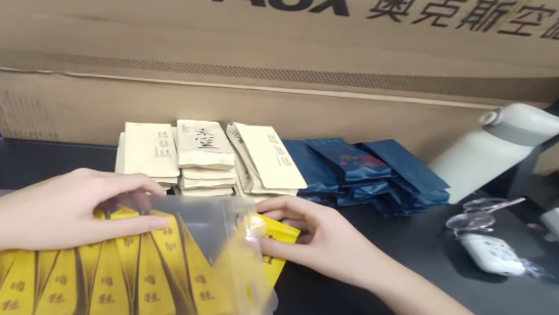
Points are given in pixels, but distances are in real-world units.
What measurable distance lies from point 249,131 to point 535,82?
355mm

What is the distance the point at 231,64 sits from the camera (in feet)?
1.170

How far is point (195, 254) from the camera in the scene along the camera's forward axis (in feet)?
0.778

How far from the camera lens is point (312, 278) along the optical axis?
0.292 metres

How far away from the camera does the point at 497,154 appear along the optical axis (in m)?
0.453

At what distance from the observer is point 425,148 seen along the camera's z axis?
1.764ft

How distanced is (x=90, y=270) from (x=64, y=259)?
0.87 inches

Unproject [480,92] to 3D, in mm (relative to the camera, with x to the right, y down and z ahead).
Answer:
(235, -104, 481)

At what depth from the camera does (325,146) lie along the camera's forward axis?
0.448 meters

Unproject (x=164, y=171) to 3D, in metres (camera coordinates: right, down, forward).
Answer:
(-0.113, 0.018, 0.303)

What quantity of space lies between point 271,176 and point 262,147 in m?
0.051

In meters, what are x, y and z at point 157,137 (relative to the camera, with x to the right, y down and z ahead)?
(-0.140, -0.030, 0.349)

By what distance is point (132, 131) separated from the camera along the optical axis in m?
0.349

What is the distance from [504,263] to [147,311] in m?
0.384

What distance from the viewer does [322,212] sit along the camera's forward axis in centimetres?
30.7

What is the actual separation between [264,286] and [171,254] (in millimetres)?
75

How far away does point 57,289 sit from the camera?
176 millimetres
